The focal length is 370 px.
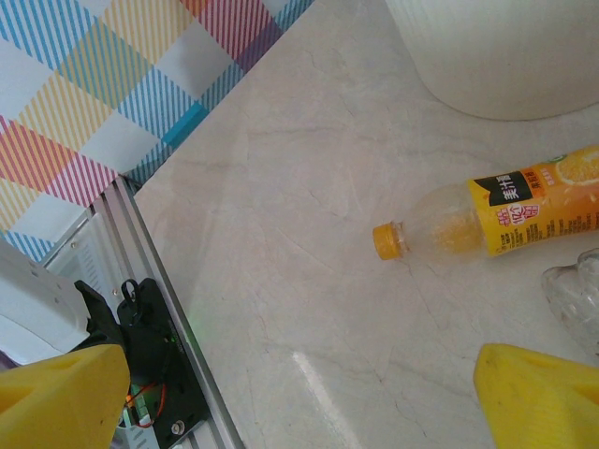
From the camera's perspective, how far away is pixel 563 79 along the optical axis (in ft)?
0.90

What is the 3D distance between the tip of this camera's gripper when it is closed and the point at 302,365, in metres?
0.28

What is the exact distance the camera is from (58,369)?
0.08 metres

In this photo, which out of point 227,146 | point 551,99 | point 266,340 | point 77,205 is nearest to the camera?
point 551,99

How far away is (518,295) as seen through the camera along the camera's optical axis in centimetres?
28.4

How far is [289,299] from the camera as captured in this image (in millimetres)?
380

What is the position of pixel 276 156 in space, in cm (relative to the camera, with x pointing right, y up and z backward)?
(-2.3, 8.5, -45.0)

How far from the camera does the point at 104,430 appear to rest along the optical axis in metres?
0.08

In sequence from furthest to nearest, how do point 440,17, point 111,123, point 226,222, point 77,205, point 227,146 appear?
point 77,205 → point 111,123 → point 227,146 → point 226,222 → point 440,17

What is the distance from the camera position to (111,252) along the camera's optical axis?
0.55 meters

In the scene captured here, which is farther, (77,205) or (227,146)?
(77,205)

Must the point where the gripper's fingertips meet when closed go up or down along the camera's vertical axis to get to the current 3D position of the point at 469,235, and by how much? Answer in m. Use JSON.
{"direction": "up", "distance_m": 0.028}

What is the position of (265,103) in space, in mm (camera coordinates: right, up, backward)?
(-40, 164, -490)

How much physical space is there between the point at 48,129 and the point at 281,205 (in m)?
0.35

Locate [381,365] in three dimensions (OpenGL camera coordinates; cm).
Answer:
(7.5, -12.1, -31.7)

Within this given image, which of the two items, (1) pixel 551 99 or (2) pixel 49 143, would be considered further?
(2) pixel 49 143

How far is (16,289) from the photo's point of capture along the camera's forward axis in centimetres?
25.9

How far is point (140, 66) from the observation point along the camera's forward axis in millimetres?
509

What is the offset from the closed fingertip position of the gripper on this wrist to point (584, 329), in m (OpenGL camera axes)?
(0.183, -0.031, -0.140)

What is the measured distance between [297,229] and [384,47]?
0.23 m

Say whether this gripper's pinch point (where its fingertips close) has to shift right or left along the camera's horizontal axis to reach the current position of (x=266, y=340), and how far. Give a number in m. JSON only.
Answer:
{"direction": "left", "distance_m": 0.031}

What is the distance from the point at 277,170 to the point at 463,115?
20.9cm

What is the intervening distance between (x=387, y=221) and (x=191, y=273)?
0.819 ft

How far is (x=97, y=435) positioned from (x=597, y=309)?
269mm

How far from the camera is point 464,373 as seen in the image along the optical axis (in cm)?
28.5

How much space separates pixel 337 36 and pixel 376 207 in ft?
0.80
